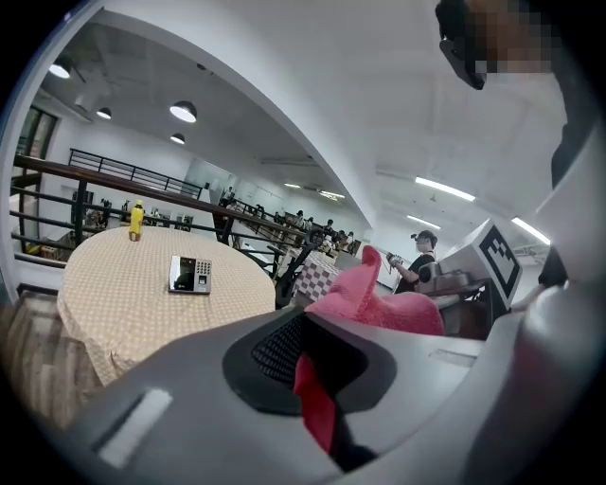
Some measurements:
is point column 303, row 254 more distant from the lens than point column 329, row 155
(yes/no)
no
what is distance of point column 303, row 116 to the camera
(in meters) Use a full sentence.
From the viewpoint of this photo, point column 303, row 116 is 1.69 m away.
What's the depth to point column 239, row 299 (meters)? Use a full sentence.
The distance between the lens and point column 239, row 299 is 0.63 m.
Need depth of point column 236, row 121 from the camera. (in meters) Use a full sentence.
Measured from the camera, point column 236, row 121 is 4.48 m away.
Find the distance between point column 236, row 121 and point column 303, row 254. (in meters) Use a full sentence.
Point column 303, row 254 lies at a distance from point column 236, row 121 of about 6.48 m.
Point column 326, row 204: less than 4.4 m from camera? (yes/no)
no
